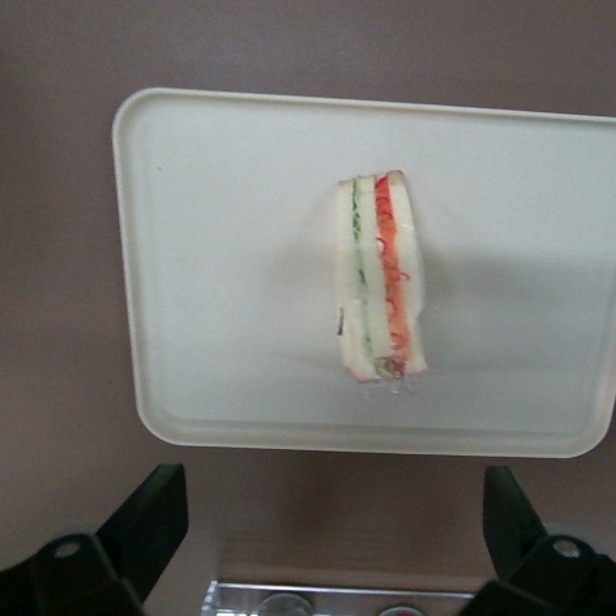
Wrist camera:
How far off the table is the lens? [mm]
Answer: Roughly 368 mm.
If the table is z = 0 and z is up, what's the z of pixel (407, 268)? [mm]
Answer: Roughly 32 mm.
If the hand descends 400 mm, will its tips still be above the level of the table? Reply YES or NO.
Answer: NO.
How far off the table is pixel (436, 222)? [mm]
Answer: Roughly 0 mm.
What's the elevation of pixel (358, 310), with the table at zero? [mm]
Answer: Roughly 42 mm.
